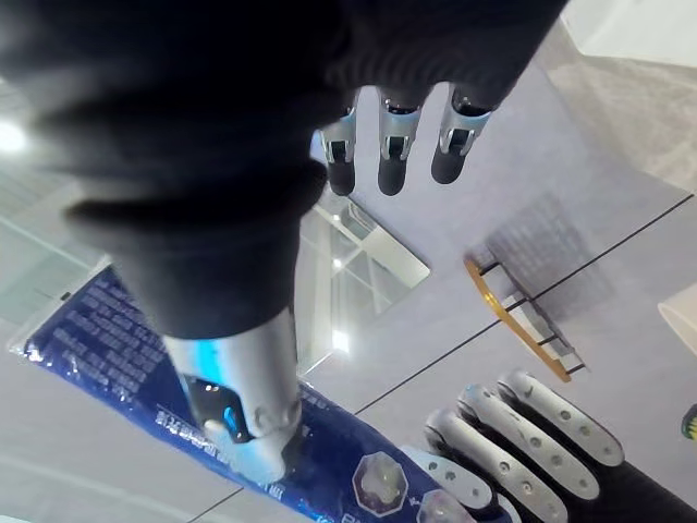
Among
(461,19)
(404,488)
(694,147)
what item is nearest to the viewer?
(461,19)

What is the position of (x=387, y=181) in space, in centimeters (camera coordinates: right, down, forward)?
(2.7, -5.4, 19.3)

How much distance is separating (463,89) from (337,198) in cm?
46.3

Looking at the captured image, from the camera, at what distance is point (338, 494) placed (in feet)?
0.344

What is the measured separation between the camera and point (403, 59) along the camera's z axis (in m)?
0.060

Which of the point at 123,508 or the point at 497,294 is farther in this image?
the point at 123,508

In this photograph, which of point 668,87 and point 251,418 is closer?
point 251,418

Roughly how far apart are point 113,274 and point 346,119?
0.100m

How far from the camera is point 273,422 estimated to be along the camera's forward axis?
2.98 inches

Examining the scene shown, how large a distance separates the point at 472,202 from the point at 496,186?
0.042m

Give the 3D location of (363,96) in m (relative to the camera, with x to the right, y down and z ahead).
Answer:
(0.031, -0.241, 0.449)

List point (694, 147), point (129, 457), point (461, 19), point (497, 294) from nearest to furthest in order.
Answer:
point (461, 19)
point (694, 147)
point (497, 294)
point (129, 457)

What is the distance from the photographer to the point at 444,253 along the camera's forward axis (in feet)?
1.987

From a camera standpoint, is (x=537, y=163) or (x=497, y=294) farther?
(x=497, y=294)

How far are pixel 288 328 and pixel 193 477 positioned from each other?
103.6 centimetres

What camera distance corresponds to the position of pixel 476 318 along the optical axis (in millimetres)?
709

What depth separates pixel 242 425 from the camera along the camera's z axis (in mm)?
71

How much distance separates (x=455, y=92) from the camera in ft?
0.347

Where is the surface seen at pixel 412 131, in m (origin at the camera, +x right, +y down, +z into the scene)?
(0.033, -0.066, 0.154)

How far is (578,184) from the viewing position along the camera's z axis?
0.539 metres

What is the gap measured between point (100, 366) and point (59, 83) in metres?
0.085

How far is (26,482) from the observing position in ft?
2.766
